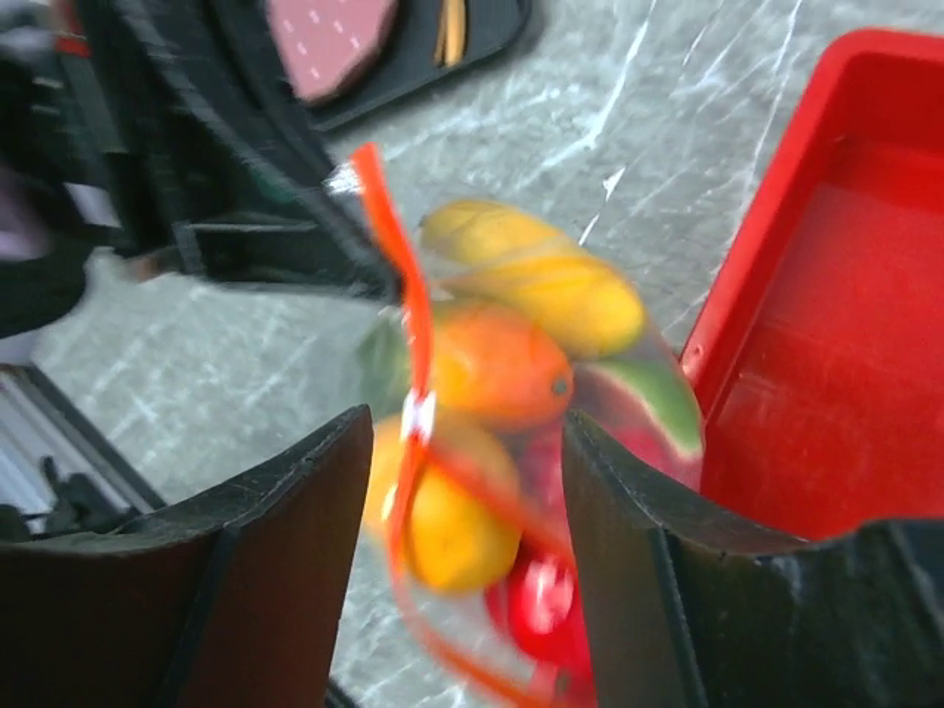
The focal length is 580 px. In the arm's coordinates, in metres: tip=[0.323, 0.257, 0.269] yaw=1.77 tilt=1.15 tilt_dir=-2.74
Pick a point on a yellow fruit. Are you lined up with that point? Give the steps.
Yellow fruit: at (460, 546)
Going straight down, the gripper lands at: (633, 463)
Offset right in the image ≈ -0.018 m
Offset up in the image ≈ -0.034 m
Image right, in the arm's axes = (cos(yaw), sin(yaw)) = (cos(1.77), sin(1.77)) = (-0.198, 0.980)
Image up, in the arm's axes = (-sin(yaw), cos(yaw)) = (-0.980, -0.198)
Move = offset right × image right + offset up × image up = -0.018 × (-0.198, 0.980) + (-0.034) × (-0.980, -0.198) = (0.037, -0.011) m
New position = tip + move = (0.323, 0.257) + (0.037, -0.011) = (0.360, 0.246) m
Length of the move = √(0.037² + (-0.011)²) = 0.039 m
Lined up (within 0.02 m)? 0.039 ≥ 0.02, so no
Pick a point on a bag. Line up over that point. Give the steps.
Bag: at (519, 331)
Going straight down, the gripper lands at: (633, 463)
Offset right in the image ≈ -0.013 m
Offset up in the image ≈ 0.047 m
Image right, in the arm's axes = (cos(yaw), sin(yaw)) = (cos(1.77), sin(1.77)) = (-0.198, 0.980)
Image up, in the arm's axes = (-sin(yaw), cos(yaw)) = (-0.980, -0.198)
Move = offset right × image right + offset up × image up = -0.013 × (-0.198, 0.980) + 0.047 × (-0.980, -0.198) = (-0.043, -0.022) m
New position = tip + move = (0.323, 0.257) + (-0.043, -0.022) = (0.280, 0.235) m
Length of the move = √((-0.043)² + (-0.022)²) = 0.048 m
Lined up to begin with (within 0.02 m)? 0.048 ≥ 0.02, so no
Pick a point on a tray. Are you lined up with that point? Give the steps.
Tray: at (811, 357)
Going straight down, the gripper lands at: (633, 463)
Offset right in the image ≈ 0.108 m
Offset up in the image ≈ 0.061 m
Image right, in the arm's axes = (cos(yaw), sin(yaw)) = (cos(1.77), sin(1.77)) = (-0.198, 0.980)
Image up, in the arm's axes = (-sin(yaw), cos(yaw)) = (-0.980, -0.198)
Move = offset right × image right + offset up × image up = 0.108 × (-0.198, 0.980) + 0.061 × (-0.980, -0.198) = (-0.081, 0.094) m
New position = tip + move = (0.323, 0.257) + (-0.081, 0.094) = (0.242, 0.351) m
Length of the move = √((-0.081)² + 0.094²) = 0.124 m
Lined up (within 0.02 m)? 0.124 ≥ 0.02, so no
